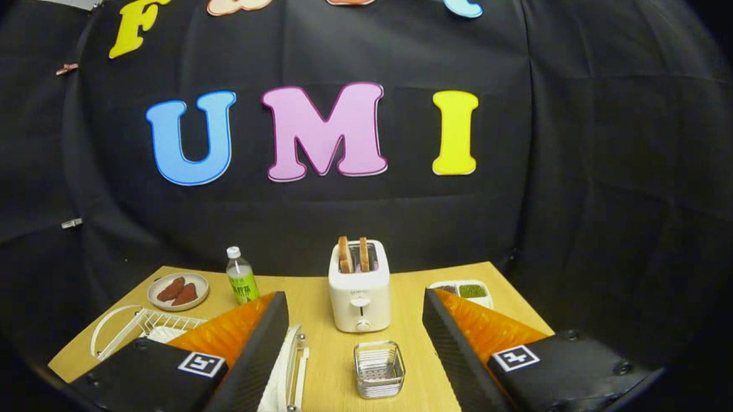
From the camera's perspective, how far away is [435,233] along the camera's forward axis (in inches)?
36.31

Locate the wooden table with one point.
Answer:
(417, 402)

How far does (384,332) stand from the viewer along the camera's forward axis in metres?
0.559

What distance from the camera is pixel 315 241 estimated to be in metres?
0.873

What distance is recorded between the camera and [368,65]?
720 millimetres

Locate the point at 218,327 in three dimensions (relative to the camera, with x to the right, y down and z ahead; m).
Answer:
(-0.063, 0.062, 0.097)

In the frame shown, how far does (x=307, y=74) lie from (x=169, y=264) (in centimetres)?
93.1

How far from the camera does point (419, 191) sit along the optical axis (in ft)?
2.842

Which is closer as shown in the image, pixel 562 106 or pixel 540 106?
pixel 562 106

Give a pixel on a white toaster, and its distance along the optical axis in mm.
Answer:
(360,287), 509 mm

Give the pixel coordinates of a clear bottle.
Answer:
(241, 276)

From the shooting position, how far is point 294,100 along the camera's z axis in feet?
2.379

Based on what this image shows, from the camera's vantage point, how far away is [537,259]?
2.923 feet

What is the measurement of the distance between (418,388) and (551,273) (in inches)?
28.65

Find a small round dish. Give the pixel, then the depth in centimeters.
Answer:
(178, 290), 64.9 centimeters

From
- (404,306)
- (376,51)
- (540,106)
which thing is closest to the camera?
(404,306)

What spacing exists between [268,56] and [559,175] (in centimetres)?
102.9

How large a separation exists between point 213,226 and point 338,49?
757 millimetres

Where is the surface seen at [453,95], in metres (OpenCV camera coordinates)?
(0.278, -0.393, 0.779)

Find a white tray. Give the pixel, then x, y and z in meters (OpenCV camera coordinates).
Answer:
(464, 290), at (0.253, 0.254, 0.660)

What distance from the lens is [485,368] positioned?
71 mm

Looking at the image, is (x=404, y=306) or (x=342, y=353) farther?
(x=404, y=306)
